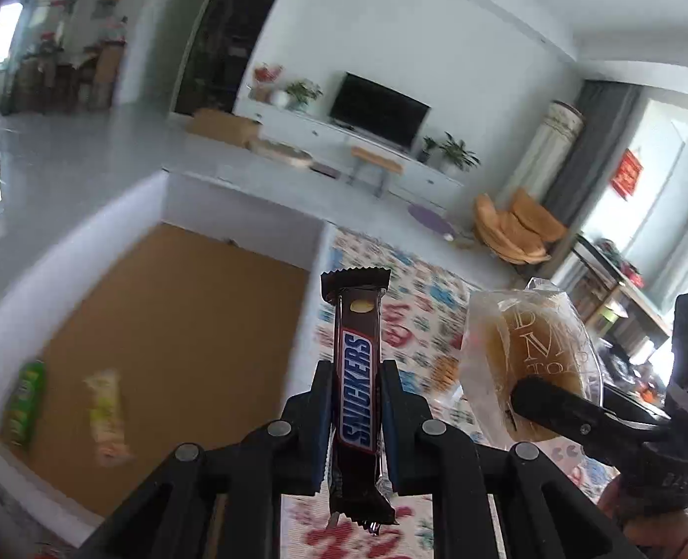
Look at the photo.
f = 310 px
depth to the spot at (185, 89): 2.41 meters
the spot at (591, 146) observed depth: 1.86 meters
the spot at (487, 79) distance from viewpoint: 2.20 meters
spatial distance the spot at (331, 52) to the spot at (487, 79): 1.48 meters
the spot at (298, 204) depth (from camera): 1.95 meters
closest to lens, the spot at (313, 477) or the spot at (373, 311): the spot at (313, 477)
range the spot at (298, 204) to the spot at (591, 146): 2.60 meters
